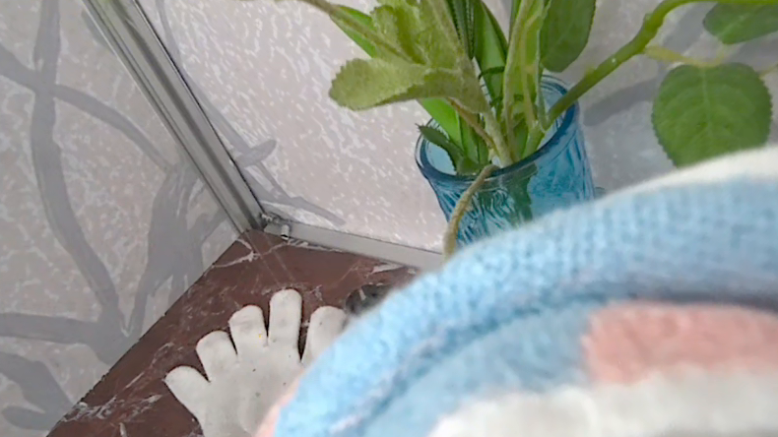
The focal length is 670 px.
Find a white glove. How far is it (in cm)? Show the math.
Position in the image: (249, 358)
Opposite edges: (199, 423), (299, 295)
Span in the image = √((299 − 199)² + (423 − 295)²) = 162 px
Physical span ≈ 13.4 cm
Distance = focal length × physical span / span in the image = 670 × 13.4 / 162 = 55.4 cm
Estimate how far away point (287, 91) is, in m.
0.595
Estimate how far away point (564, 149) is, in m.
0.304
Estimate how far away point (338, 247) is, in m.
0.663
